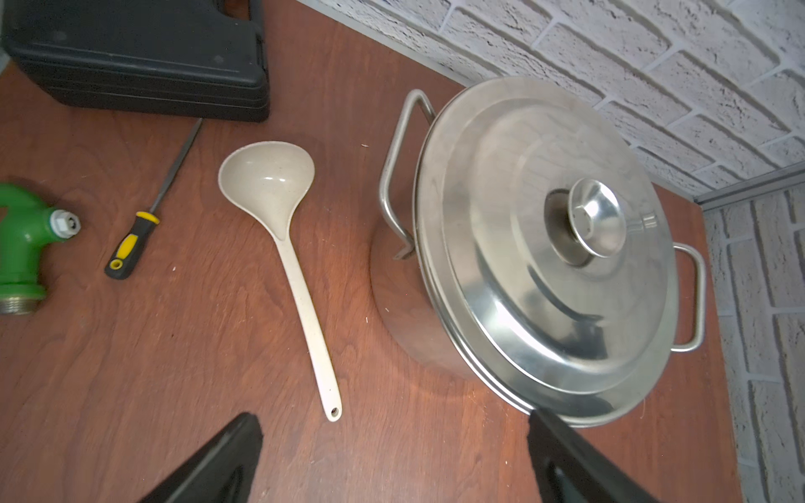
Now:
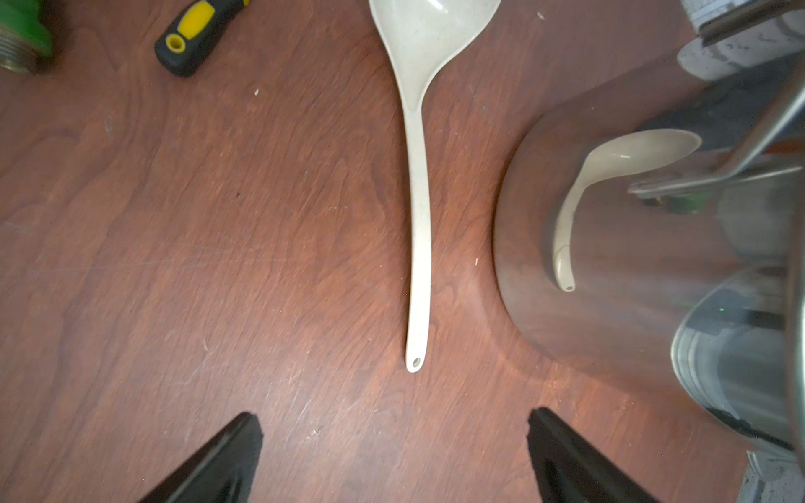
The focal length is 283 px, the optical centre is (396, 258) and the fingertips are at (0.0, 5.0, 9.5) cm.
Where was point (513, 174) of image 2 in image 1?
[376, 249]
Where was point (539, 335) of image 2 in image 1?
[442, 361]
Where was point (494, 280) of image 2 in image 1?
[385, 329]
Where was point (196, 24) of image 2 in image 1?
[127, 249]
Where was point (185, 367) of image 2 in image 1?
[153, 469]
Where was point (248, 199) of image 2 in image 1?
[180, 336]
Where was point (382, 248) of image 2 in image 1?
[286, 335]
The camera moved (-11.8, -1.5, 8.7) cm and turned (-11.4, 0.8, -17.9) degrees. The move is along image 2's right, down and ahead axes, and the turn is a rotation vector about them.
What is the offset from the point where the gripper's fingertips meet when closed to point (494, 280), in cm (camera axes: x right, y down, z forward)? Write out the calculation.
In image 1: (385, 329)
Lens distortion: small
Corrected for the turn = (385, 329) rotated by (11.4, -0.8, 17.9) degrees = (369, 265)
Parallax in x = 369 − 494 = -125 px
Pixels from centre = 369 − 396 = -27 px
Depth = (focal length × move right − pixels from centre × move ahead) / parallax = (283 × (-11.8) − (-27) × 8.7) / (-125) = (-3339.4 − (-234.9)) / (-125) = -3104.5 / (-125) = 24.8 cm
Right of the camera ≈ 8.5 cm
Down from the camera ≈ 1.8 cm
From the fingertips = (right, down, depth) − fingertips = (8.5, 1.8, 24.8) − (0.0, 5.0, 9.5) = (8.5, -3.2, 15.3) cm
Would the fingertips close on that exact spot? no
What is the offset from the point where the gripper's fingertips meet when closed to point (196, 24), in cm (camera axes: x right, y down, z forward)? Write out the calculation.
In image 1: (127, 249)
Lens distortion: small, but non-square pixels can throw off triangulation
Estimated depth ≈ 14.9 cm
Right of the camera ≈ -10.6 cm
Down from the camera ≈ -11.6 cm
From the fingertips = (right, down, depth) − fingertips = (-10.6, -11.6, 14.9) − (0.0, 5.0, 9.5) = (-10.6, -16.6, 5.4) cm
Would the fingertips close on that exact spot? no
